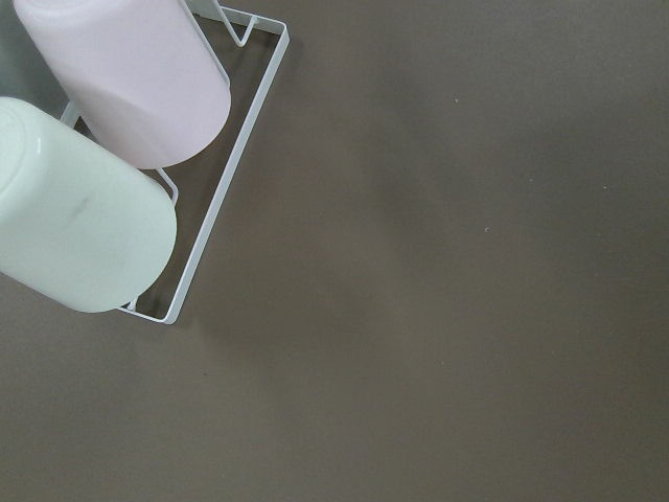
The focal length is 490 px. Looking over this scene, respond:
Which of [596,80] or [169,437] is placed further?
[596,80]

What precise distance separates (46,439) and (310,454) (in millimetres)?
169

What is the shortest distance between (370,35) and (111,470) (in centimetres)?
34.7

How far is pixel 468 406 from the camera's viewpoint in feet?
0.974

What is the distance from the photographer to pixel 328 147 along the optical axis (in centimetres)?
34.4

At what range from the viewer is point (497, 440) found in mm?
291

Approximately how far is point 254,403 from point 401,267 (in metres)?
0.128

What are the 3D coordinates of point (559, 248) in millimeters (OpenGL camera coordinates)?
(146, 4, -317)

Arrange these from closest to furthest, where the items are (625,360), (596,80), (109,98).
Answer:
(109,98)
(625,360)
(596,80)

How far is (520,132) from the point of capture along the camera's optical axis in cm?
33.8

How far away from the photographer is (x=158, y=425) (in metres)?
0.306

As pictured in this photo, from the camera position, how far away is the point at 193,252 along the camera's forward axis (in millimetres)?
324

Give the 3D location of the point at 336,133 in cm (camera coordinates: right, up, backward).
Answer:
(0.1, 8.6, -34.7)

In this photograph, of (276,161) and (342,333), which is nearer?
(342,333)

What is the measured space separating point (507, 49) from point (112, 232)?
0.300 m

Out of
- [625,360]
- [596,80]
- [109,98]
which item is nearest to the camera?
[109,98]

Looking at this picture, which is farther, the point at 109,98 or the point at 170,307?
the point at 170,307

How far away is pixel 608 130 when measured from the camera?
1.097ft

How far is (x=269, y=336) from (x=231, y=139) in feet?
0.470

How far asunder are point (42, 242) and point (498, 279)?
9.98 inches

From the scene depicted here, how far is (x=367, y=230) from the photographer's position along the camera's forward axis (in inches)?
12.91

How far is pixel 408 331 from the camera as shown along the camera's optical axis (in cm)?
31.0

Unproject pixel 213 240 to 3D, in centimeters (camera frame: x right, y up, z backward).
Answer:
(-8.3, 0.9, -33.3)
